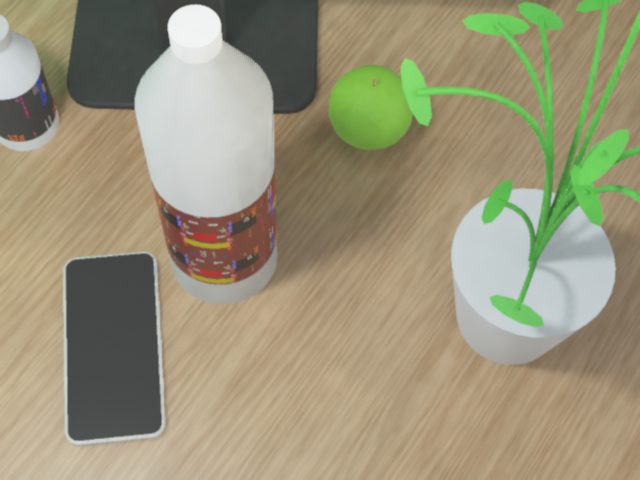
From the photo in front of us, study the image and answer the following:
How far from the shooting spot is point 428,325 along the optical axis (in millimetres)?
905

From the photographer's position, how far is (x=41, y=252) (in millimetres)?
926

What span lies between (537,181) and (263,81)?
338 millimetres

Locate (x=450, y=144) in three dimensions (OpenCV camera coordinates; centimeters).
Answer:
(11.3, -8.3, 97.9)

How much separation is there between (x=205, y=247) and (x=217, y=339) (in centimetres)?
11.0

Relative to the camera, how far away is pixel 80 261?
0.914 meters

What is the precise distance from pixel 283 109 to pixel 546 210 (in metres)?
0.318

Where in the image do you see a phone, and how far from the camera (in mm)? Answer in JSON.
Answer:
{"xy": [112, 349], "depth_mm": 881}

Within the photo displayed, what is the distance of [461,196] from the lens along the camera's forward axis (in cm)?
95.7

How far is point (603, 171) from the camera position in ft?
1.976

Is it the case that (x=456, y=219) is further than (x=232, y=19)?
No

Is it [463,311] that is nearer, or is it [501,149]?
[463,311]

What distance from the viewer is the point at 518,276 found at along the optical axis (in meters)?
0.808

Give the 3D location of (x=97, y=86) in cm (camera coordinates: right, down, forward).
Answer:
(-19.5, -13.4, 98.5)

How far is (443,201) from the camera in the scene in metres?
0.954

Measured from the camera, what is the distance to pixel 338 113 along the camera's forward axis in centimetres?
93.3

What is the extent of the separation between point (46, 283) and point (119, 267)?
0.200 feet
